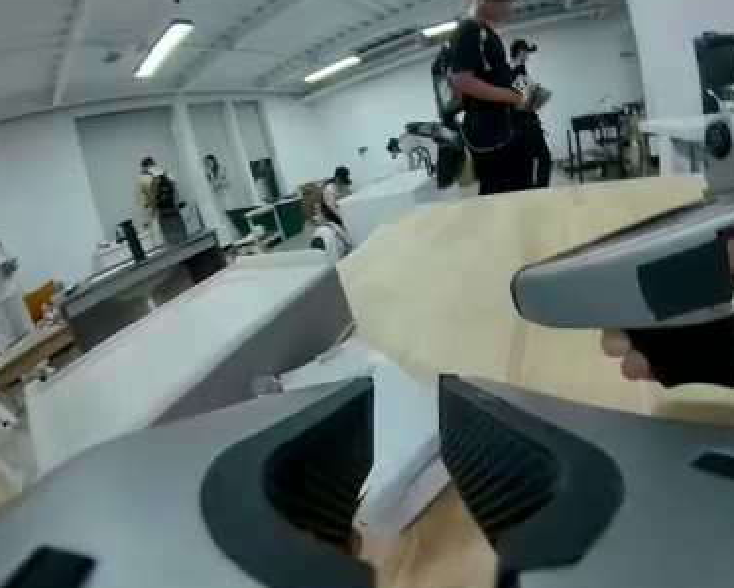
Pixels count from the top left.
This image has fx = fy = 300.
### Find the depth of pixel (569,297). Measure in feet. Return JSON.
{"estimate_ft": 0.3}

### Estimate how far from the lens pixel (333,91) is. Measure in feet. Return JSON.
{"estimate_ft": 14.6}

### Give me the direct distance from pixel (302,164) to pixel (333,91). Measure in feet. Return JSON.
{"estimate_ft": 4.8}

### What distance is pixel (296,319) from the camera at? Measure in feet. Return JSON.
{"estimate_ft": 0.7}

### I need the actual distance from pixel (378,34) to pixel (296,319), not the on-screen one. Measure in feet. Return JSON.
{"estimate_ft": 15.9}

